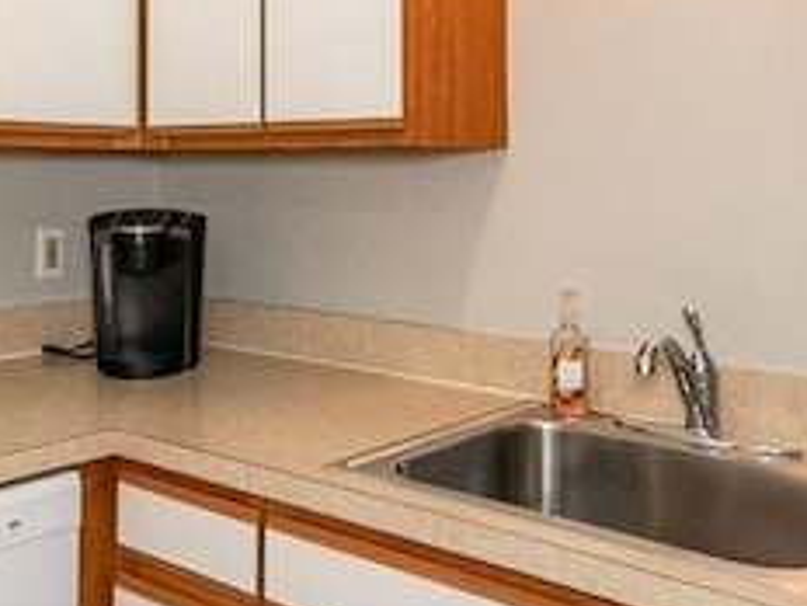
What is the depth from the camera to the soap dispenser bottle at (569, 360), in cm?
175.3
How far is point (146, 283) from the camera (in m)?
2.05
